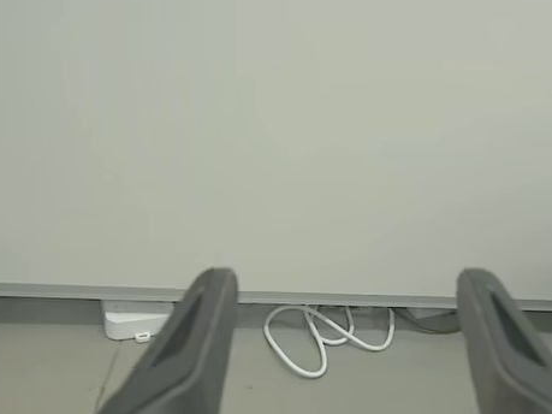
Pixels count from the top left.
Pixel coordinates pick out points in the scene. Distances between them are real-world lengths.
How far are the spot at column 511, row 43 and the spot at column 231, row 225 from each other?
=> approximately 16.3 in
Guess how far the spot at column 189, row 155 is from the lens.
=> approximately 29.2 in
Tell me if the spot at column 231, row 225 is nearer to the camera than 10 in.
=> no
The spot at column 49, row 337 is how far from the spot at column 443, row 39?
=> approximately 25.5 in
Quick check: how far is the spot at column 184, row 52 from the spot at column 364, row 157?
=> approximately 9.6 in
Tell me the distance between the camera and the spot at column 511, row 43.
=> approximately 26.6 in
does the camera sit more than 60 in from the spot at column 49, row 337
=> no
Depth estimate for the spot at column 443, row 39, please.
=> approximately 26.6 in
